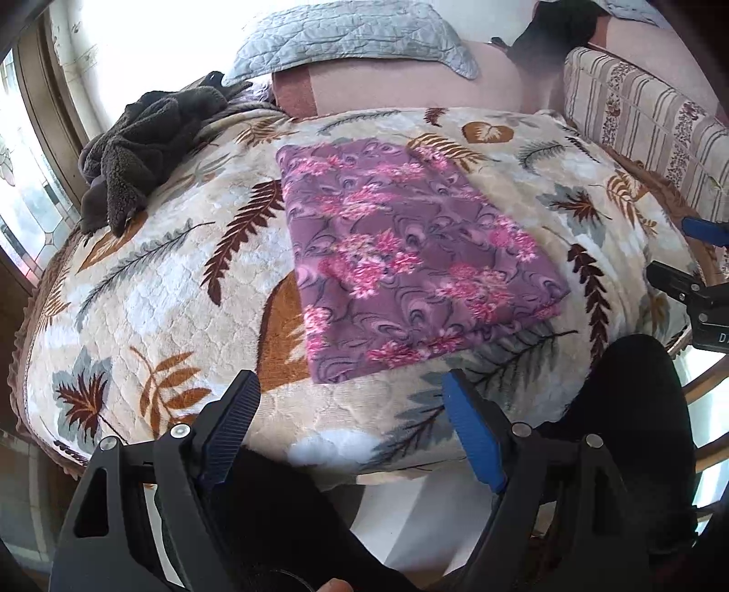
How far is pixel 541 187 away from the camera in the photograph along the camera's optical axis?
33.5cm

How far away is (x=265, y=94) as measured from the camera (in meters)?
0.57

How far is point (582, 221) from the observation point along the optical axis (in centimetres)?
28.1

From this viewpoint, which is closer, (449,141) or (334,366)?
(334,366)

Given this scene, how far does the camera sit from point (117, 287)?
0.814 ft

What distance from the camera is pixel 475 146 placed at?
1.349 ft

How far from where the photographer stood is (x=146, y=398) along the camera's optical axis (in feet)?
0.57

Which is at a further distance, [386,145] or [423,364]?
[386,145]

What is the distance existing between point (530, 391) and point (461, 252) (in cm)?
13.9

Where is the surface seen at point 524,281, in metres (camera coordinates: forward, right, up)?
(0.215, 0.150, 0.015)

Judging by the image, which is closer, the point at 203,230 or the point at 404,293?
the point at 404,293

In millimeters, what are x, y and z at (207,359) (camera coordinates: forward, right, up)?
(194, -114, -48)

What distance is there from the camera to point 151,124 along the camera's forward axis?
0.35 meters

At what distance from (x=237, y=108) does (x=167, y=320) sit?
0.59m

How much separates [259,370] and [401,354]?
0.332ft

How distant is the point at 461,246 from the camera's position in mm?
241

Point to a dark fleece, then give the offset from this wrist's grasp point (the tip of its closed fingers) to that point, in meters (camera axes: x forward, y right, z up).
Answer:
(137, 150), offset (0.198, -0.381, 0.293)

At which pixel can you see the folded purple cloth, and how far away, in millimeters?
[410,255], 237 millimeters

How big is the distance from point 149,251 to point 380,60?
25.87 inches
